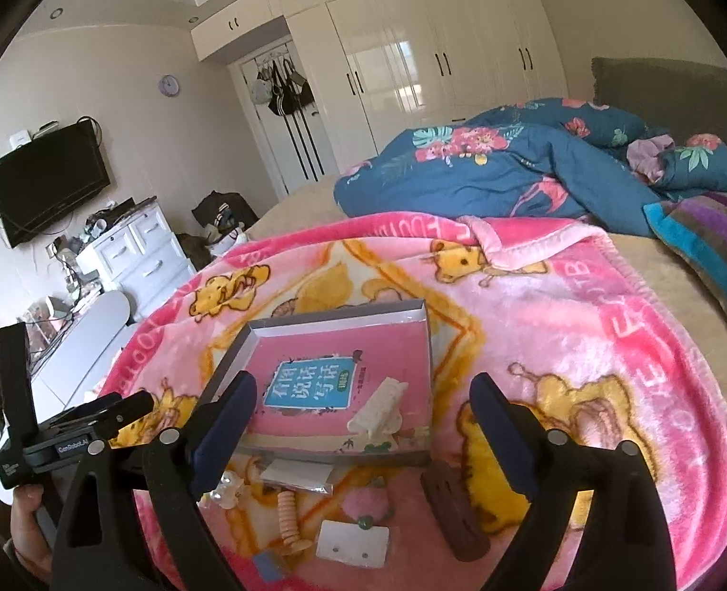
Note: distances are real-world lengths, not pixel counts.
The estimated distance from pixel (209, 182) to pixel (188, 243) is 99.4 centimetres.
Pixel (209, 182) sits 223.5 centimetres from the camera.
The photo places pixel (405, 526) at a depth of 19.5 centimetres.
